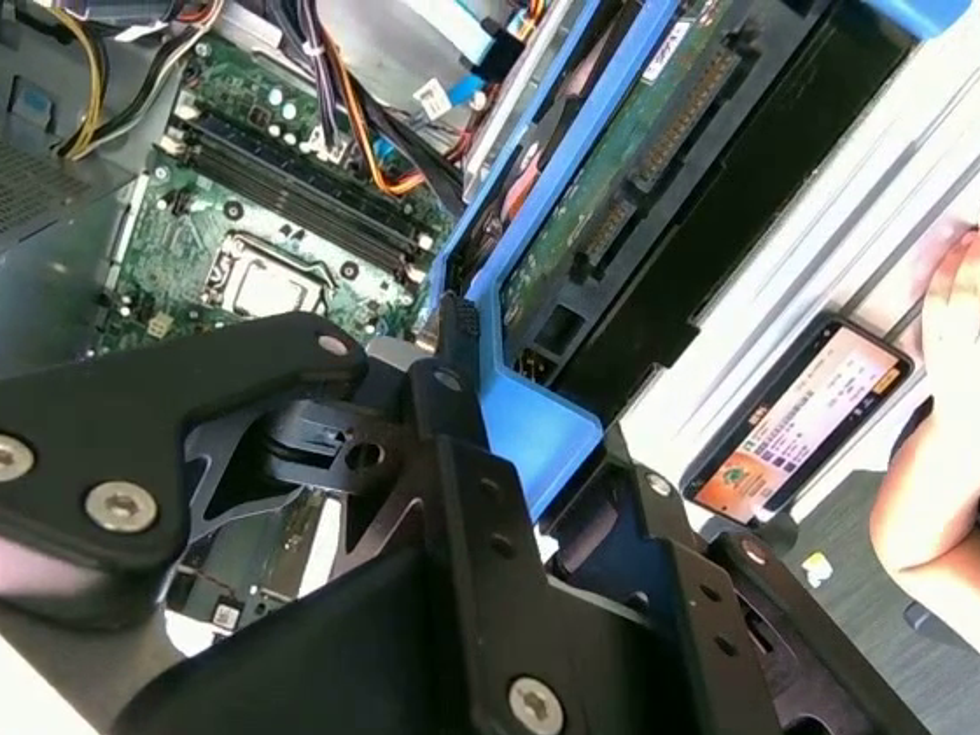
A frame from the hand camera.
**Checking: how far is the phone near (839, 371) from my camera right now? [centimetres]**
It's about 46.0 cm away.

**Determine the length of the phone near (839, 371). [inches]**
6.4 in end to end.

